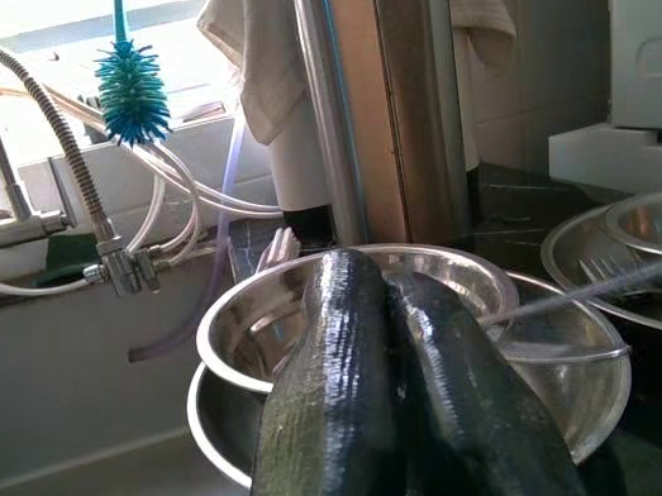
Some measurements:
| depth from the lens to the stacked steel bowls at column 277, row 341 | 258 millimeters. |
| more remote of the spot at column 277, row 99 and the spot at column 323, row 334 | The spot at column 277, row 99. |
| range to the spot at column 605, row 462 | 187 millimeters. |
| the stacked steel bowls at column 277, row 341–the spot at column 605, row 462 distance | 148 millimeters. |
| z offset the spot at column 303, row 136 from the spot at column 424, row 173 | 85 millimeters. |
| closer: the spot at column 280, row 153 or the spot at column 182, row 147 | The spot at column 280, row 153. |
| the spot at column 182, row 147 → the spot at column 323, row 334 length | 556 millimeters. |
